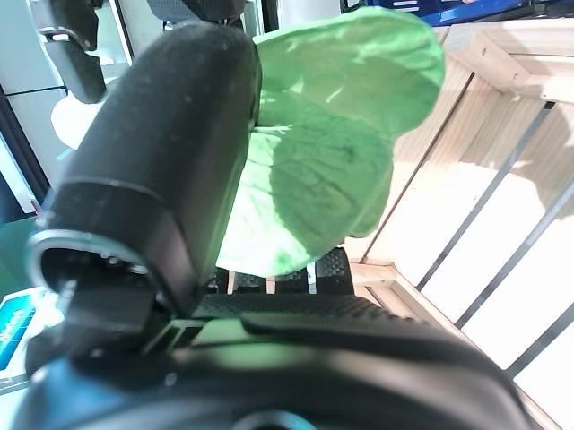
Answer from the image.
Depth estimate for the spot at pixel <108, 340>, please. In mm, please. The camera is 50 mm from the spot at pixel <108, 340>.
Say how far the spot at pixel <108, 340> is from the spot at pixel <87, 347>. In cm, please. Approximately 0.4 cm.
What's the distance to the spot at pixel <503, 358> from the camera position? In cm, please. That's 31.7 cm.
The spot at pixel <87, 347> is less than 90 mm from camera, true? yes
